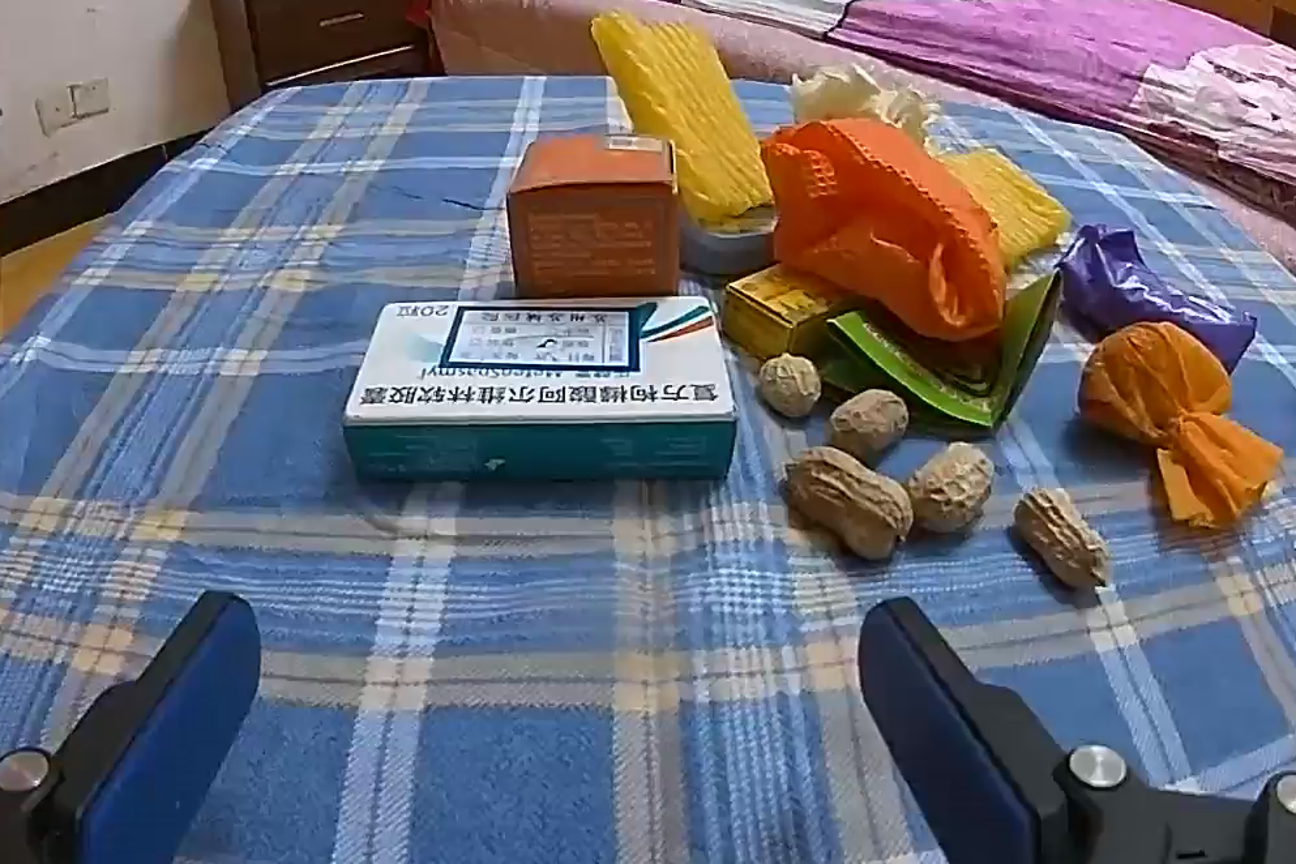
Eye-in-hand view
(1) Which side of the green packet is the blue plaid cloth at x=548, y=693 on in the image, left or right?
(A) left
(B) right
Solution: (A) left
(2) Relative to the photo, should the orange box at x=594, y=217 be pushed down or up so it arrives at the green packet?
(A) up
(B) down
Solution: (B) down
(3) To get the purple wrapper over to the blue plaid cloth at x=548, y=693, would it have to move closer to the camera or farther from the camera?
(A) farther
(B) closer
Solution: (B) closer
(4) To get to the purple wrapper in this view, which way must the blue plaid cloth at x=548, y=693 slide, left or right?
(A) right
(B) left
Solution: (A) right
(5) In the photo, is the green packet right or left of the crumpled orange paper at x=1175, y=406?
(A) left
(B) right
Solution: (A) left
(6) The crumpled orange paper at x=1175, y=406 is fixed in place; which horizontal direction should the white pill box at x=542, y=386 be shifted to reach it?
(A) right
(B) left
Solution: (A) right
